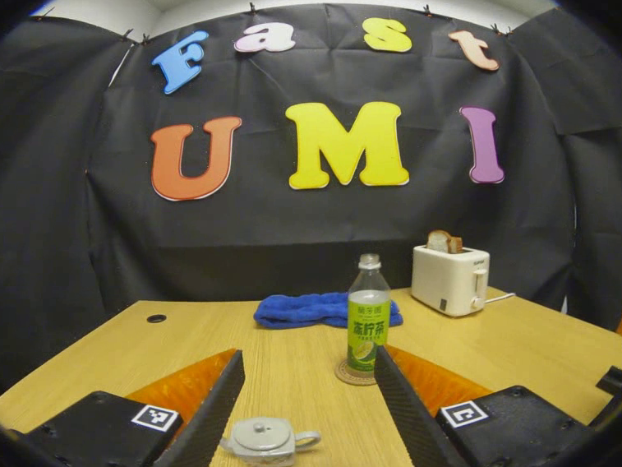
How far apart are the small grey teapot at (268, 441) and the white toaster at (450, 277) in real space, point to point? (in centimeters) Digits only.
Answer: 49.8
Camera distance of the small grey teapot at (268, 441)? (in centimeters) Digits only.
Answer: 14.6
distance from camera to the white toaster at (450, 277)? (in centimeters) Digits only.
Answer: 50.4
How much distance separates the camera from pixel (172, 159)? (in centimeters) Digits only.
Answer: 71.8
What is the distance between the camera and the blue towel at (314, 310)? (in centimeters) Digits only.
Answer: 54.9
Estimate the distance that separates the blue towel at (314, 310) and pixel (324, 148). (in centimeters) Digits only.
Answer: 49.0
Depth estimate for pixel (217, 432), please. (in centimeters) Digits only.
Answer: 7.6
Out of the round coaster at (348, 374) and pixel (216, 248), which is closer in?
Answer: round coaster at (348, 374)
